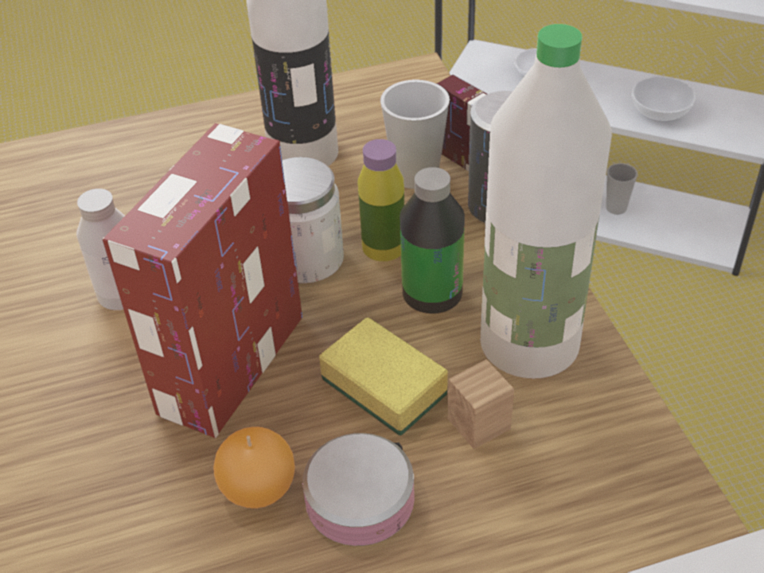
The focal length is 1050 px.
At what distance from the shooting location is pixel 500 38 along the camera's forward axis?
9.659 ft

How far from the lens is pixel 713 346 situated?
6.951 feet

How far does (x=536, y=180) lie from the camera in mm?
749

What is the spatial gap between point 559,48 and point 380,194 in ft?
0.941

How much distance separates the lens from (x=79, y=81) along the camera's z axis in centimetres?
286.6

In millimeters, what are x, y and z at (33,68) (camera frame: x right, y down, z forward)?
(-971, -609, 2921)

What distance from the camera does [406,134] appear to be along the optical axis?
3.370 ft

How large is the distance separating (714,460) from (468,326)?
3.771ft

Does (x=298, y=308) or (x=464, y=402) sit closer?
(x=464, y=402)

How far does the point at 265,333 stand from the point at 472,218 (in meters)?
0.267

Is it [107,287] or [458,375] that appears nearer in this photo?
[458,375]

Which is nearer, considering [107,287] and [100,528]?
[100,528]

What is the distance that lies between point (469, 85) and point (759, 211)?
1.547 metres

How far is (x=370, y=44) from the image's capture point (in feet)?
9.660

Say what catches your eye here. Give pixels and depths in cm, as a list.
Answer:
- cup (416, 132): 102.4 cm
- block (480, 403): 81.8 cm

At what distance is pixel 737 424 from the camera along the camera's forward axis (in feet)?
6.498

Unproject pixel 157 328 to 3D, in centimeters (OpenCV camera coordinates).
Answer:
(-16.9, 3.2, 79.1)

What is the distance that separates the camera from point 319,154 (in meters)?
1.098
